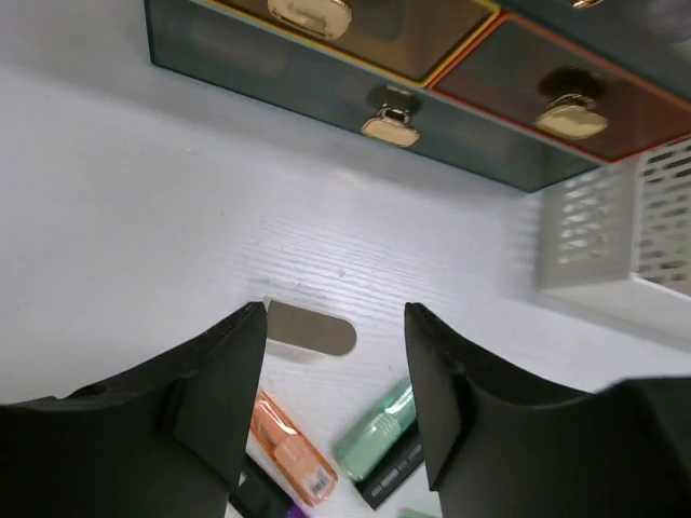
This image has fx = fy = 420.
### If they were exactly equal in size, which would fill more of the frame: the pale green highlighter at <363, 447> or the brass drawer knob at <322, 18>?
the brass drawer knob

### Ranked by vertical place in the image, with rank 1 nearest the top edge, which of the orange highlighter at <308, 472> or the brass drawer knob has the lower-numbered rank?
the brass drawer knob

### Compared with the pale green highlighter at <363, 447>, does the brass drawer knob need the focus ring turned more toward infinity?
no

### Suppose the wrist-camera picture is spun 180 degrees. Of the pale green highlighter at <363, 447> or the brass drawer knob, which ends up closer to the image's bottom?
the brass drawer knob

